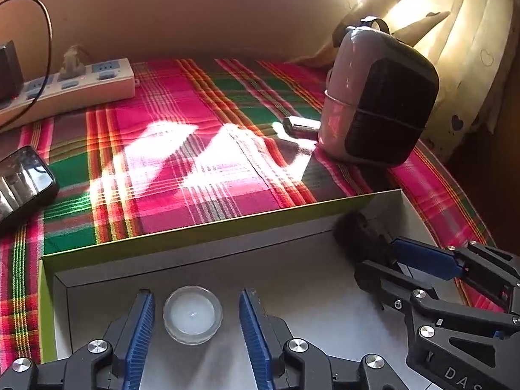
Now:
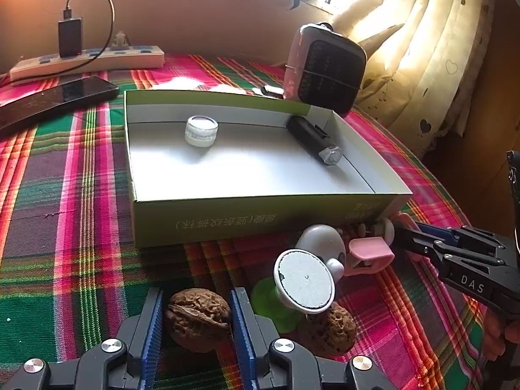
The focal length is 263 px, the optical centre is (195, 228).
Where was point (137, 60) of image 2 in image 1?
[94, 94]
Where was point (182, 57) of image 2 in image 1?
[165, 67]
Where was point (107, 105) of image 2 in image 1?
[41, 224]
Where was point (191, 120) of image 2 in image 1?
[169, 310]
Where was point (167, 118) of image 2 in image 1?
[130, 273]
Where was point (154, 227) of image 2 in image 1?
out of view
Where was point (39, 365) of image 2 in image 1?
on the gripper
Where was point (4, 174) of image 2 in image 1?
out of view
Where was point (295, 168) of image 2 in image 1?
[341, 341]
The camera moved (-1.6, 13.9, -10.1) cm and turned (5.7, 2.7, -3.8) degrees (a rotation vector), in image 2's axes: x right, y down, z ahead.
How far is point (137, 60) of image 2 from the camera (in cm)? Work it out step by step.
Match in image 1: (94, 94)
Lens distortion: too large to triangulate
Depth by eye: about 34.6 cm
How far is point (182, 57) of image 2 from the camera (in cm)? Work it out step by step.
Match in image 1: (165, 67)
Lens distortion: too large to triangulate
Depth by eye: about 43.5 cm
